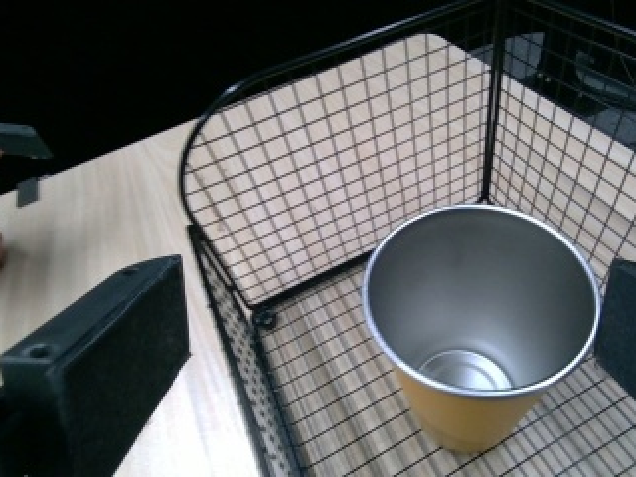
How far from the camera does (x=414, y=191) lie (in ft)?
1.183

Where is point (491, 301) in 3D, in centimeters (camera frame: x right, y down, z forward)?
(9.1, 3.3, 22.0)

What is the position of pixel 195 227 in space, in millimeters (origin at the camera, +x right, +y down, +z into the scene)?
(-68, -6, 247)

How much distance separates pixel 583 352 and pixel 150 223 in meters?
0.370

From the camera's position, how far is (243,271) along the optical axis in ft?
1.143

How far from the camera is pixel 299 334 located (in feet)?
0.971

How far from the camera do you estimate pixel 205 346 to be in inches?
12.16

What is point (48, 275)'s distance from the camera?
0.392 metres

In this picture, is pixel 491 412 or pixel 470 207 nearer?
pixel 491 412

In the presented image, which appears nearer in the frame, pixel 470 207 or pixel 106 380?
pixel 106 380

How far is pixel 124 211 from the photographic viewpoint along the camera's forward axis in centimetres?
43.0

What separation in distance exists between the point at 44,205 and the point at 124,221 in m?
0.110

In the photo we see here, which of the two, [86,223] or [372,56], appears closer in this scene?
[86,223]

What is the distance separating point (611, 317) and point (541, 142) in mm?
332

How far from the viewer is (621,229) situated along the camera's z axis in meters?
0.292

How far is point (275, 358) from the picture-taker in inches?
11.34

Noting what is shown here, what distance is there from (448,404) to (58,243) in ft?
1.303

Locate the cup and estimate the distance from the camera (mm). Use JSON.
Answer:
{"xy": [481, 320], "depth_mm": 234}
